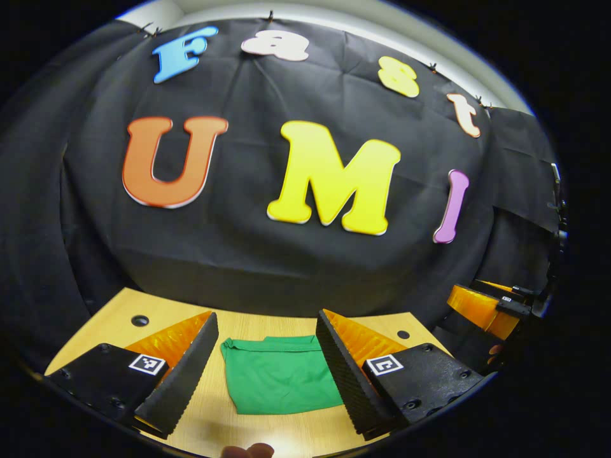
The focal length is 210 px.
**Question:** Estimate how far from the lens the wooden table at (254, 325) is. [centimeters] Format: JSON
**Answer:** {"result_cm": 50.1}

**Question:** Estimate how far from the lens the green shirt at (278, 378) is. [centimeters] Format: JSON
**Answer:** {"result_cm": 31.5}

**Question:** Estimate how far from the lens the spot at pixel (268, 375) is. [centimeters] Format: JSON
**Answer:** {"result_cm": 31.6}

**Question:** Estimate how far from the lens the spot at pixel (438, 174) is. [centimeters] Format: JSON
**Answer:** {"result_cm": 54.9}

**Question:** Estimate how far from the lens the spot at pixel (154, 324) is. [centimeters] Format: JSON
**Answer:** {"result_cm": 36.4}

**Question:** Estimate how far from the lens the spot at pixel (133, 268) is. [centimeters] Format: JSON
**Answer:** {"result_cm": 43.4}

